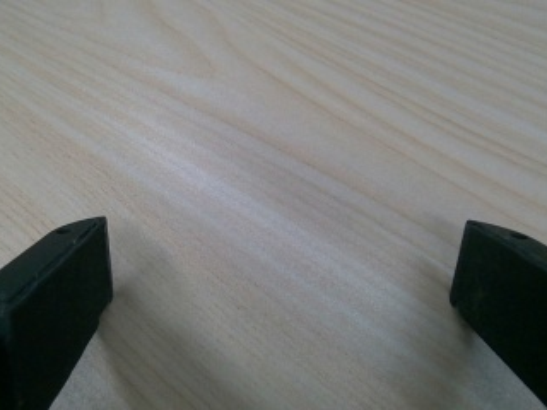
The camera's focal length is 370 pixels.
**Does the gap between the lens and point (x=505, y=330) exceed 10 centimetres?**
nope

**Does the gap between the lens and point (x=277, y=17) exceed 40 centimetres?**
nope

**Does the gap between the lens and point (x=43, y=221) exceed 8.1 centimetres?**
yep

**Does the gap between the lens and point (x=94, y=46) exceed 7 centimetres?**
yep

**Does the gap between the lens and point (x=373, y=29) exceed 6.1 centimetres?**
yep

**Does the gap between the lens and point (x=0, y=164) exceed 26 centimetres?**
nope

